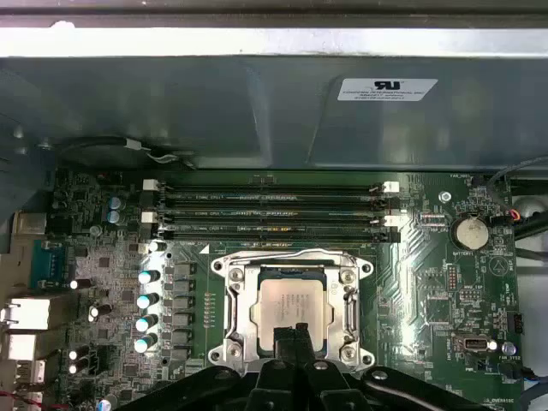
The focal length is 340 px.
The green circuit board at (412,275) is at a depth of 21.5 centimetres.
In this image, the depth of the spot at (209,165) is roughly 22.2 centimetres.
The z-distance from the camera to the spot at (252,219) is 22.0 centimetres.
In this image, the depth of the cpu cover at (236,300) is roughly 21.0 centimetres.
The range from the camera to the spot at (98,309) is 21.1 centimetres.
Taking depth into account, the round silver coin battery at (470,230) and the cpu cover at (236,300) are 15.3 centimetres apart.
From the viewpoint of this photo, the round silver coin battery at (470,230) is 21.3 centimetres away.
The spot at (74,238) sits 22.1 centimetres from the camera.
